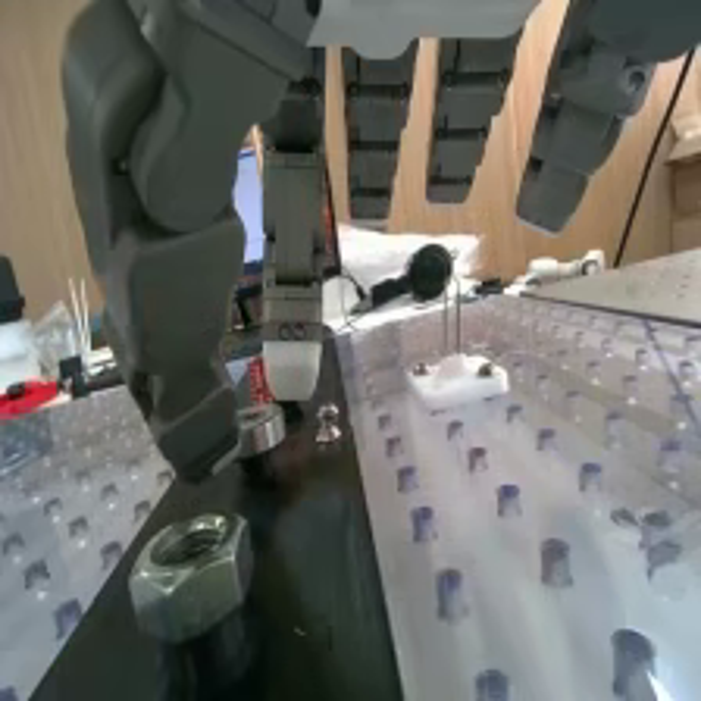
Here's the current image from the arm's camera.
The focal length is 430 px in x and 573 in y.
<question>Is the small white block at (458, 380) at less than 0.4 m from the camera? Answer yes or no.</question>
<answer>Yes</answer>
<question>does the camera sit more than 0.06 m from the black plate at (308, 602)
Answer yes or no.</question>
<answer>Yes</answer>
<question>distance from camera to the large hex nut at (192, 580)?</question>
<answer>0.068 m</answer>
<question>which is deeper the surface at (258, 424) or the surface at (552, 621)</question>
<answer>The surface at (258, 424)</answer>
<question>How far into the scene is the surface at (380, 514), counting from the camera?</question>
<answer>0.125 m</answer>
